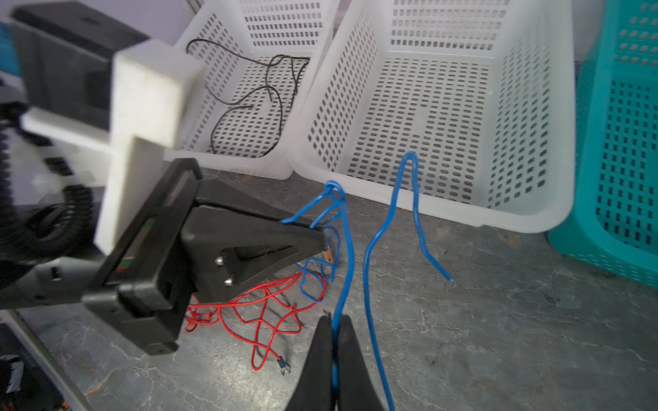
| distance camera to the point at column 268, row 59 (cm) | 48.9 |
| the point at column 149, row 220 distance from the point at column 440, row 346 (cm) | 28.6 |
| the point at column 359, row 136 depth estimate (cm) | 36.8 |
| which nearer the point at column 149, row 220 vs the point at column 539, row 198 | point at column 149, row 220 |
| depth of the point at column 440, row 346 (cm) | 25.0 |
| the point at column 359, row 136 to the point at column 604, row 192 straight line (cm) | 30.7 |
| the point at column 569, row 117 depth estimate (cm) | 20.8 |
